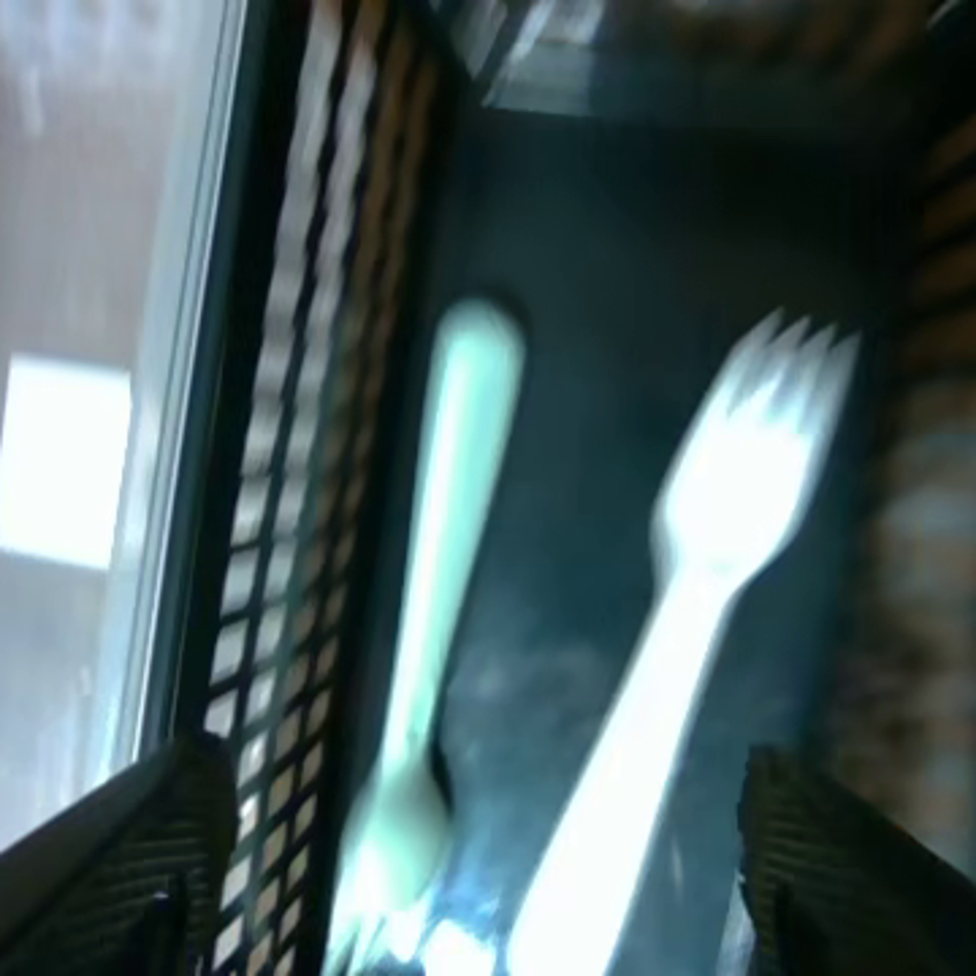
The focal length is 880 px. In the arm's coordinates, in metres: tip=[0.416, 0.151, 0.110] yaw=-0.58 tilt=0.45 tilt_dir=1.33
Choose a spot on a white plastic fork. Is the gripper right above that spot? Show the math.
White plastic fork: pixel (746, 470)
Where the gripper would land: (562, 633)
Error right in the picture: about 0.041 m
Error up in the picture: about 0.038 m
Picture right, in the arm's axes = (cos(yaw), sin(yaw)) = (cos(-0.58), sin(-0.58)) = (0.836, -0.548)
Picture up, in the arm's axes = (-sin(yaw), cos(yaw)) = (0.548, 0.836)
Move = error right * picture right + error up * picture up = 0.041 * (0.836, -0.548) + 0.038 * (0.548, 0.836) = (0.055, 0.009) m
New position = tip + move = (0.416, 0.151) + (0.055, 0.009) = (0.471, 0.160) m
Length of the move = sqrt(0.055^2 + 0.009^2) = 0.056 m
Lined up (within 0.02 m)? 0.056 >= 0.02, so no
